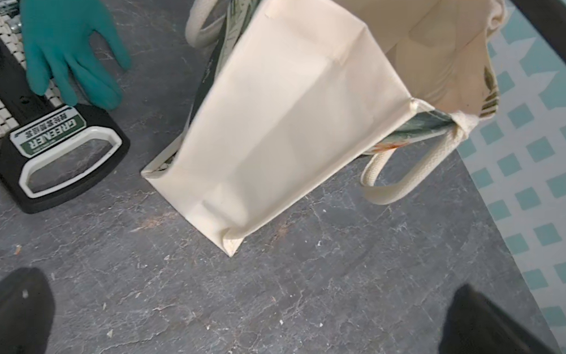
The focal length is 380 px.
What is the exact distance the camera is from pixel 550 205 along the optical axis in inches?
27.48

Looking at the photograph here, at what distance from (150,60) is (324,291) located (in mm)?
349

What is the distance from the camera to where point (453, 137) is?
9.86 inches

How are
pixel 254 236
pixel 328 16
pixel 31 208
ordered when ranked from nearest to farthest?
pixel 328 16 → pixel 31 208 → pixel 254 236

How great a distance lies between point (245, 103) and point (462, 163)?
623 millimetres

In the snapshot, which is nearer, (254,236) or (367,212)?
(254,236)

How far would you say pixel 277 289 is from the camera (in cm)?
43.1

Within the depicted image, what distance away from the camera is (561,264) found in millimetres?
688

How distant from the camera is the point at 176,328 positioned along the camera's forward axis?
0.357 metres

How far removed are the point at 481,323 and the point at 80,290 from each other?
33.3 centimetres

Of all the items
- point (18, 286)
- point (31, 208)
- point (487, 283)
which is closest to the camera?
point (18, 286)

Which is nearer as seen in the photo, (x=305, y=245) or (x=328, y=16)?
(x=328, y=16)

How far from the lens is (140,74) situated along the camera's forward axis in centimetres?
45.9

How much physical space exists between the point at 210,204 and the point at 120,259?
0.337ft

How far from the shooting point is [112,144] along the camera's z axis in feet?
1.213

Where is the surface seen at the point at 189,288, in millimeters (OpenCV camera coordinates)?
(-97, 108, 376)

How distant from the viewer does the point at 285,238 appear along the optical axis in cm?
46.4

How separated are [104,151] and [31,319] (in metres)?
0.320

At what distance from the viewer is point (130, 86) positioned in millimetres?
442

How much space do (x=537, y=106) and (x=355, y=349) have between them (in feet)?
1.609

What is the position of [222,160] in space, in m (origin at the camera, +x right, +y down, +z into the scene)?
(-0.053, -0.013, 0.321)

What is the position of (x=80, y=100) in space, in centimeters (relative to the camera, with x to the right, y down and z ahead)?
(-21.3, -7.6, 37.0)
